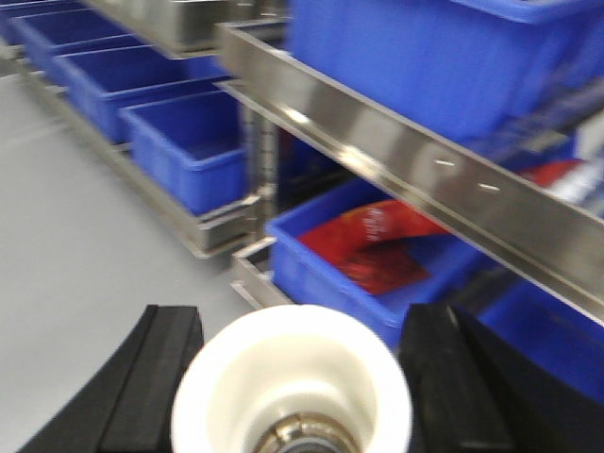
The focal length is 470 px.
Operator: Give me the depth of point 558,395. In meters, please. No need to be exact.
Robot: about 0.09 m
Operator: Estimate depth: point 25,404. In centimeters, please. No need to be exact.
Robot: about 116 cm
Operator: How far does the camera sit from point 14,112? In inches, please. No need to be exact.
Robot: about 83 in
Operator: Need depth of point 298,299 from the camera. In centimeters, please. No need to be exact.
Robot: about 104 cm
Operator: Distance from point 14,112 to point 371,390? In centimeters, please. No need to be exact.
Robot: about 242 cm
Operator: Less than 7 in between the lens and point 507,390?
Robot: yes
